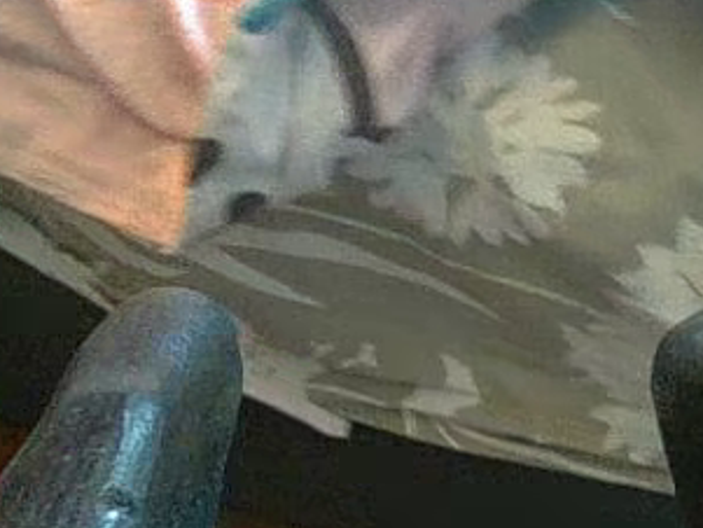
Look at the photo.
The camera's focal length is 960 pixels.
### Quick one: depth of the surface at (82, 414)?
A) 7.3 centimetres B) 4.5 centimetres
A)

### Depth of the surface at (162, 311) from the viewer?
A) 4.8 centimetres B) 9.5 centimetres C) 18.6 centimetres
B)

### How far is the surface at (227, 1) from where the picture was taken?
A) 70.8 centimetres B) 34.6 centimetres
B)

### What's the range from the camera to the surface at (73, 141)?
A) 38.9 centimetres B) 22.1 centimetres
A)

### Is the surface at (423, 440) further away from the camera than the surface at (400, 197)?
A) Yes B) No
A)

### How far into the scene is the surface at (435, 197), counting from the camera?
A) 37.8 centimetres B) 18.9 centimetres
A)

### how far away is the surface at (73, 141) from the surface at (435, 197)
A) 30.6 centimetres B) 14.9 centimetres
B)

